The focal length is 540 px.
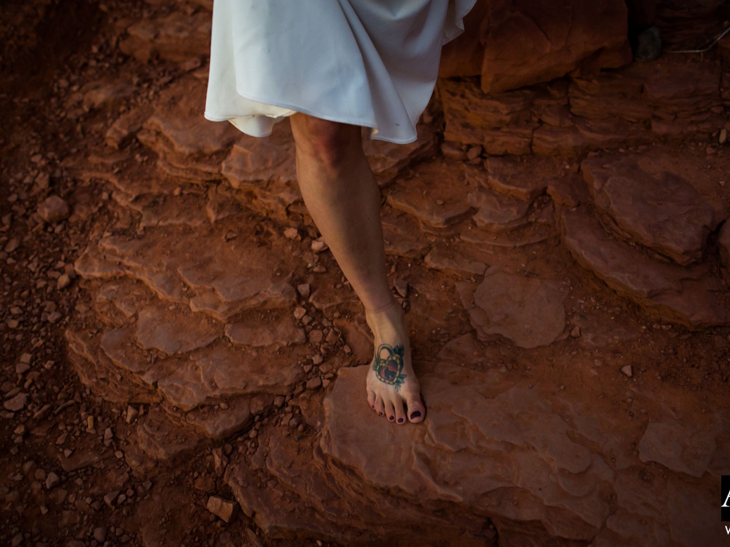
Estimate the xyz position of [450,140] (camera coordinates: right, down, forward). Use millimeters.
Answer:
(369, -575, 2343)

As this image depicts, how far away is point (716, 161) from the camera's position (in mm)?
2010

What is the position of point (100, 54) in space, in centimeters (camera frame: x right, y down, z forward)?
(-146, -121, 303)

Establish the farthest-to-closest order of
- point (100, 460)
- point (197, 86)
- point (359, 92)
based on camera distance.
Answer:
point (197, 86)
point (100, 460)
point (359, 92)

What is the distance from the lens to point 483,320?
196cm

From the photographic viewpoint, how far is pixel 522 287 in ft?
6.56

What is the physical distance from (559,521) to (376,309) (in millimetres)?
823

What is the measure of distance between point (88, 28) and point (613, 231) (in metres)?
2.93

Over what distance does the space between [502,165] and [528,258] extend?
0.43 metres

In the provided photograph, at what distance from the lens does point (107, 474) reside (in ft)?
6.48

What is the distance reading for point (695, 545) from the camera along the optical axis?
144 centimetres

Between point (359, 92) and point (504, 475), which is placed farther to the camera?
point (504, 475)

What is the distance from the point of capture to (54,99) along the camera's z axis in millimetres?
2894

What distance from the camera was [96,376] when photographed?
7.12 ft

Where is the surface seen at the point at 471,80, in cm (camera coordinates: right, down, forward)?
(46, -83, 232)

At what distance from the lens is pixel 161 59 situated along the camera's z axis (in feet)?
9.77

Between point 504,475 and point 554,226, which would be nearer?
point 504,475

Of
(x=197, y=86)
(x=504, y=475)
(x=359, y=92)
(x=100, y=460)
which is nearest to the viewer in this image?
(x=359, y=92)

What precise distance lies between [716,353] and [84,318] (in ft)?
7.88

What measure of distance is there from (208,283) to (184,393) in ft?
1.46

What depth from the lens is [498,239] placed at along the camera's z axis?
2.13 meters

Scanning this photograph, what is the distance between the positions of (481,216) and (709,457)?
1.10 metres

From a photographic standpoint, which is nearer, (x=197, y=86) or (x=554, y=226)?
(x=554, y=226)
